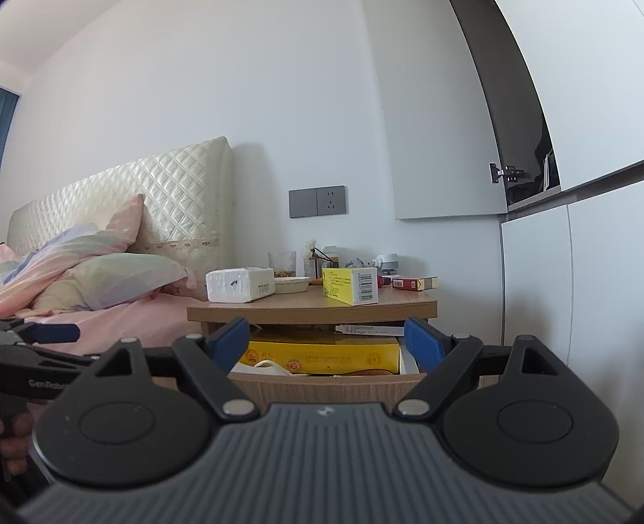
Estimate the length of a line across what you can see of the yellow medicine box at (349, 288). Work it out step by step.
Physical size ~ 5.2 cm
Opposite edges: (349, 268), (350, 305)
Size in the image = sqrt((350 - 349)**2 + (305 - 268)**2) = 37 px
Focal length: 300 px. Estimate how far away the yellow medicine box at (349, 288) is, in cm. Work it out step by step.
Distance from the camera = focal length * physical size / size in the image = 300 * 5.2 / 37 = 42.2 cm
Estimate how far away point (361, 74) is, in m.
0.875
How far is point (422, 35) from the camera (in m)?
0.814
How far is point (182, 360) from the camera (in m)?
0.071
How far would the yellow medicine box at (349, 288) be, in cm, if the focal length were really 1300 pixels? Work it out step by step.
Distance from the camera = focal length * physical size / size in the image = 1300 * 5.2 / 37 = 182.7 cm
